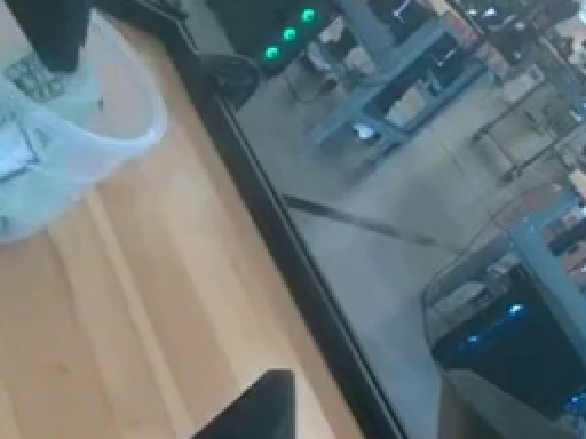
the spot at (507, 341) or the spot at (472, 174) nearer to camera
Checking the spot at (507, 341) against the spot at (472, 174), the one with less depth is the spot at (507, 341).

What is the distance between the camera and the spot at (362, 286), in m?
Relative to the camera, the spot at (362, 286) sits at a depth of 2.88 m.

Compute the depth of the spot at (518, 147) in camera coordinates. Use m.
In this image, the depth of the spot at (518, 147) is roughly 3.39 m.

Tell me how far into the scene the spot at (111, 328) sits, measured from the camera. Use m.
The distance from the camera to the spot at (111, 328) is 0.34 m.

